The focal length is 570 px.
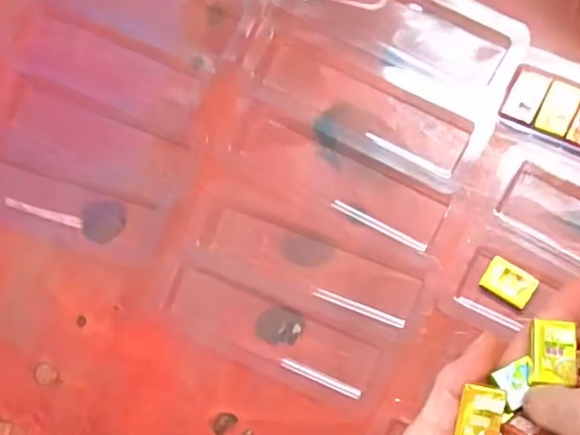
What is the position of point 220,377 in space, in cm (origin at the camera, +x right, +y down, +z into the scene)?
(-3.7, 8.8, 31.4)

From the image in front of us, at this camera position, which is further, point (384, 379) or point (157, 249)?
point (157, 249)

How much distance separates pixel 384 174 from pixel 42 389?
0.229 metres

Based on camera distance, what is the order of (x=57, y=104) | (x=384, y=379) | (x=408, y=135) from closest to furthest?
1. (x=384, y=379)
2. (x=408, y=135)
3. (x=57, y=104)

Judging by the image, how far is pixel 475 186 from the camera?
28.2 cm

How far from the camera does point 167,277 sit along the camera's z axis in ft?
1.101

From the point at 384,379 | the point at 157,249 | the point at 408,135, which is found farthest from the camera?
the point at 157,249

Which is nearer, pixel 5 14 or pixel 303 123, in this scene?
pixel 303 123

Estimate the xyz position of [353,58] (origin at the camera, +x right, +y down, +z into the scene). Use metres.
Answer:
(0.037, -0.085, 0.330)

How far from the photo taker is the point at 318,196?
0.313m

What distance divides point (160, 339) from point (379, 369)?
0.419 feet

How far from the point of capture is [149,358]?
331 mm

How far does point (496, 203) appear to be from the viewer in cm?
27.6

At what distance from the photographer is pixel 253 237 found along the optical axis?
1.055ft

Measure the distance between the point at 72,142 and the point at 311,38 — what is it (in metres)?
0.152

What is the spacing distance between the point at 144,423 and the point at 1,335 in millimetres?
103

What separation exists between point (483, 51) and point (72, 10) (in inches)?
9.85

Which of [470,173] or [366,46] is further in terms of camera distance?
[366,46]

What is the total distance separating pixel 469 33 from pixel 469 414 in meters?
0.201

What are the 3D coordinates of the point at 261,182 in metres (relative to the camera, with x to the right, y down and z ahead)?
(-0.013, -0.017, 0.327)

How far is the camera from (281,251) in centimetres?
31.4

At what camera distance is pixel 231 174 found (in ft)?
1.098

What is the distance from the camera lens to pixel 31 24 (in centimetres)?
41.0
